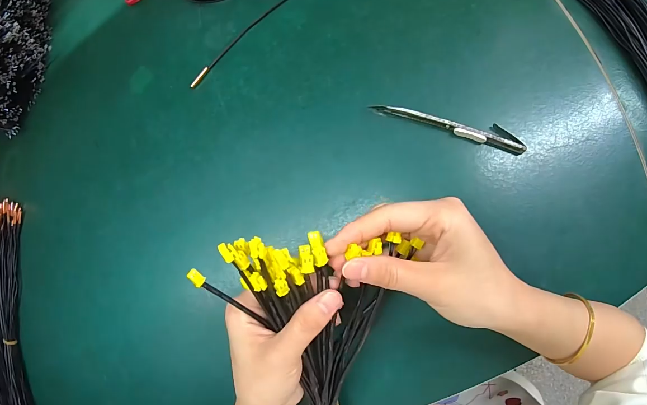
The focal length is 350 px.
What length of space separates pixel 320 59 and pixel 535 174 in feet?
0.708

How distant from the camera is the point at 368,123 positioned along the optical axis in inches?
11.37

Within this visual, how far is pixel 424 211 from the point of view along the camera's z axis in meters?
0.183

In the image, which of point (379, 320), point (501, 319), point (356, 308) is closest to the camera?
point (501, 319)

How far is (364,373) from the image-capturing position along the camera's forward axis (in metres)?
0.270

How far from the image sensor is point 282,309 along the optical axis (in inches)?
7.66

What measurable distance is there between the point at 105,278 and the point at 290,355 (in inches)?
10.20

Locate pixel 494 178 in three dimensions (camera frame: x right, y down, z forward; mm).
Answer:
(143, -23, 264)

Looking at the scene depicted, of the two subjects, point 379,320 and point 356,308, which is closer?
point 356,308

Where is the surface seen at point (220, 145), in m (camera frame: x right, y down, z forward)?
(-0.094, -0.054, 0.308)

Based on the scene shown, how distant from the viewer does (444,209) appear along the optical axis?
0.595 feet

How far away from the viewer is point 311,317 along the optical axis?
0.625 ft

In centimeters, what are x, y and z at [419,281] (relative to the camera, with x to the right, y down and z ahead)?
(5.2, 4.1, 17.6)

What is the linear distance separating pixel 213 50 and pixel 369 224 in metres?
0.256

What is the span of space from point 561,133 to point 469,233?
0.181 metres

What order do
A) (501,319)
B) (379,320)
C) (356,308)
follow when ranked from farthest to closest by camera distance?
(379,320), (356,308), (501,319)

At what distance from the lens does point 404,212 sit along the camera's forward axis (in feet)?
0.604

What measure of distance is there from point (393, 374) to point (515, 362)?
0.116m

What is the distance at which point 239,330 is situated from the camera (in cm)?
20.2

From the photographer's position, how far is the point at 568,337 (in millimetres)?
183

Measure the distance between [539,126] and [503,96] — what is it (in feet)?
0.137
